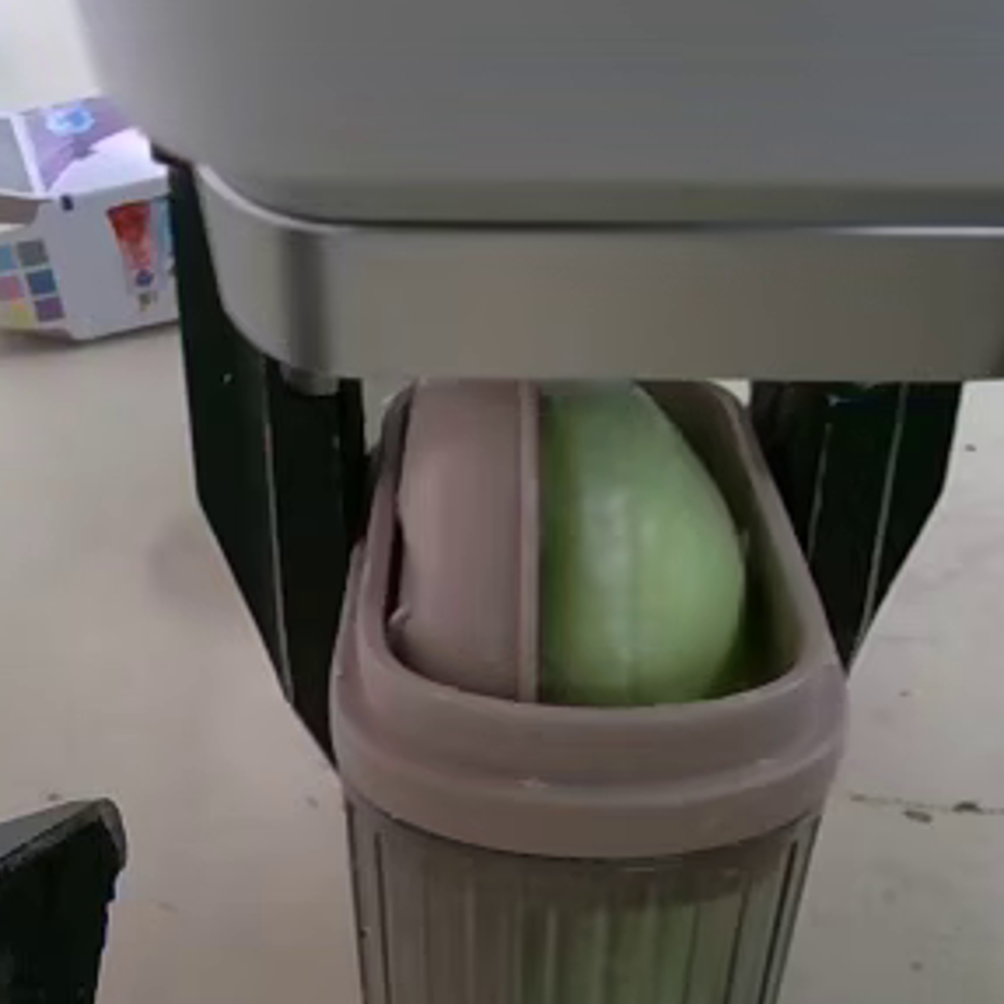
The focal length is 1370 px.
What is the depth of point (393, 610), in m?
0.107
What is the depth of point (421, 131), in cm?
6.1
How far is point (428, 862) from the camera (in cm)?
10.5
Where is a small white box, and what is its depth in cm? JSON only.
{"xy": [64, 176], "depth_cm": 29.2}
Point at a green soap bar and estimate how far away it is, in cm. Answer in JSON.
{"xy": [641, 599], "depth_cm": 10.1}
